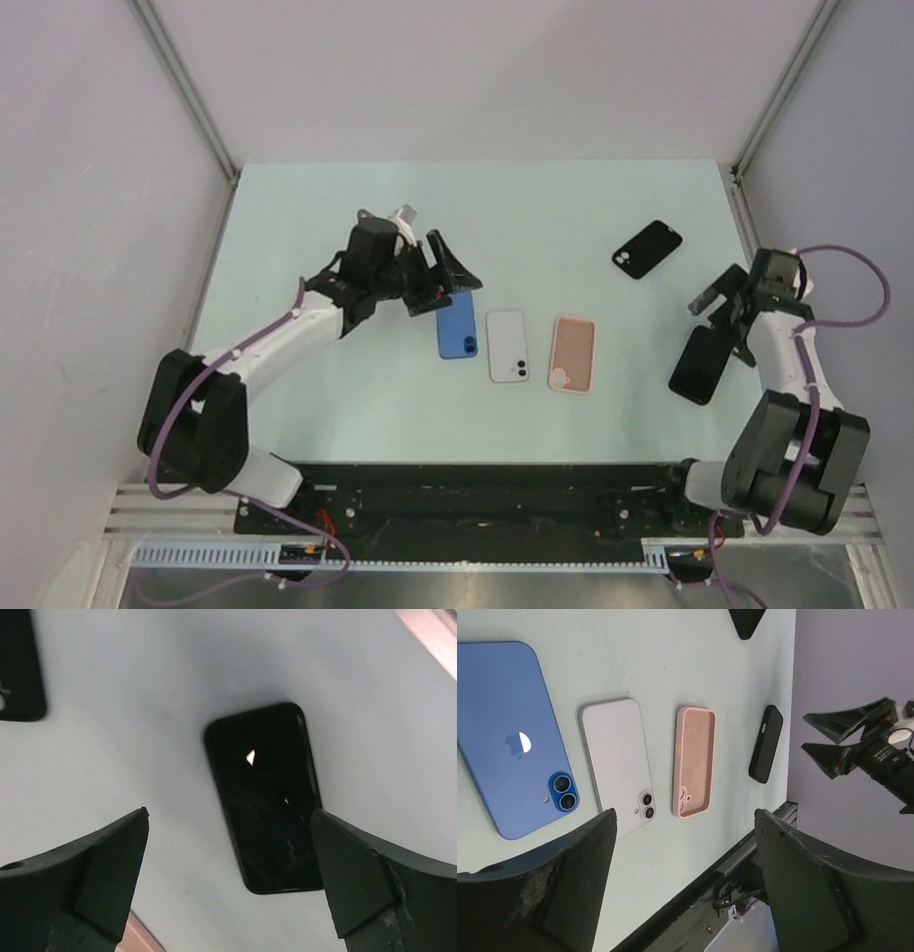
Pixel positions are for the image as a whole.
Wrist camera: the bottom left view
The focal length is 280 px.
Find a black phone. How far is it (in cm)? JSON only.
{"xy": [264, 794], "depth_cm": 21.4}
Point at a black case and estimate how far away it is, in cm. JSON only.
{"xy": [18, 665], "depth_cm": 22.7}
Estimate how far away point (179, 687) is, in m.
0.214
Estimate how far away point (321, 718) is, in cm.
19.8
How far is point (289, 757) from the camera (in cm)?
20.0
